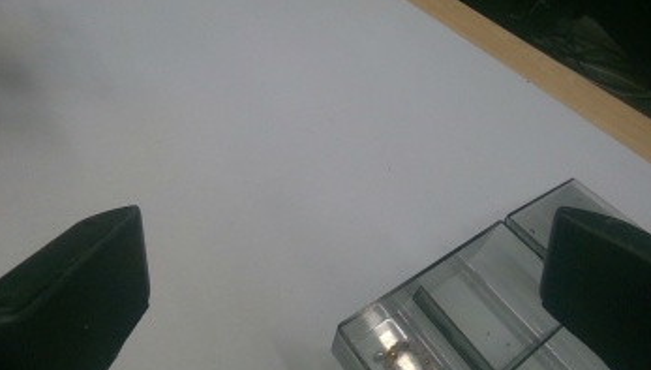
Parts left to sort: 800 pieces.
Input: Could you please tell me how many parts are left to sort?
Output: 800 pieces
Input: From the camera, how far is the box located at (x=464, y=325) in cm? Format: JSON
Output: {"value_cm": 24.5}
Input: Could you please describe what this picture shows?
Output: Two dark gripper fingers reach over a pale surface with a wooden-coloured edge, with see-through plastic compartments at the lower right.
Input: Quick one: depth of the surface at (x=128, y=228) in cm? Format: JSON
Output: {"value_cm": 7.8}
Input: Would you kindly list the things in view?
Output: Dark gripper fingers, clear compartments, pale surface, wooden-coloured edge
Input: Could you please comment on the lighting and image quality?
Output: The picture is rather dim and slightly soft, with some bright reflections on the plastic.
